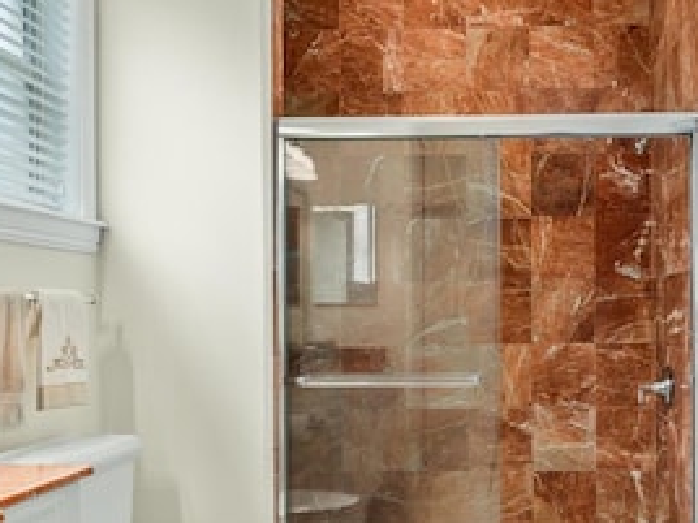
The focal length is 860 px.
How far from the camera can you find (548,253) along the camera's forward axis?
3.36m

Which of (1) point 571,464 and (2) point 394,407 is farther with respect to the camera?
(1) point 571,464

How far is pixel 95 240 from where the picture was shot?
2861mm

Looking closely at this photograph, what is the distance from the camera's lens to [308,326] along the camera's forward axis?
2876 mm

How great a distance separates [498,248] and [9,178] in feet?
4.87

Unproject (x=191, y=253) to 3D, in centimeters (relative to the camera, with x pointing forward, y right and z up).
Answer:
(283, -47, 2)

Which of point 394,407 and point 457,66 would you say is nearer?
point 394,407

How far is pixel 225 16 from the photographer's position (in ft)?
9.36

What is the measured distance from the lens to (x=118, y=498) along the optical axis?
2546 mm

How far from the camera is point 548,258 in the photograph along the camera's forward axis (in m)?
3.37

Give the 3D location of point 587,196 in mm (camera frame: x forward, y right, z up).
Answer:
(3285, 931, 255)

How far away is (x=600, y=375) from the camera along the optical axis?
3361mm

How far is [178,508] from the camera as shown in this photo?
9.14 feet

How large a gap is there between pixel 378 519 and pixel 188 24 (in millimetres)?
1694

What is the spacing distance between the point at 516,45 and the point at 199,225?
5.44ft

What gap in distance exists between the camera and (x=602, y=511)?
11.1ft

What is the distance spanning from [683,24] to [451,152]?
89cm

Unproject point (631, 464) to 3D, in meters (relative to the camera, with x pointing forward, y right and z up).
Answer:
(3.30, 1.13, -0.82)

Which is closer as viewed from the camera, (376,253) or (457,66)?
(376,253)

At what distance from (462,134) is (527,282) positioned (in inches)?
28.9

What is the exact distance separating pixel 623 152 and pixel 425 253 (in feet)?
2.85
